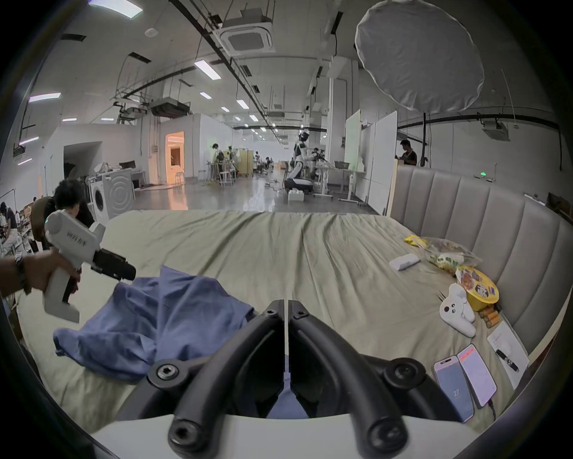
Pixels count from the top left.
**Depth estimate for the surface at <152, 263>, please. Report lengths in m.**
That's 0.42 m.

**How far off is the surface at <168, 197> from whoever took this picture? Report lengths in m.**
About 3.92 m.

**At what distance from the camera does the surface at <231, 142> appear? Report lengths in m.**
Looks like 6.46 m.

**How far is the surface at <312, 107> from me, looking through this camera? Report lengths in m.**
Close to 5.81 m.

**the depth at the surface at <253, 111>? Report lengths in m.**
6.17 m from the camera.

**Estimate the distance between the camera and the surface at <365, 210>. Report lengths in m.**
I'd estimate 3.08 m.

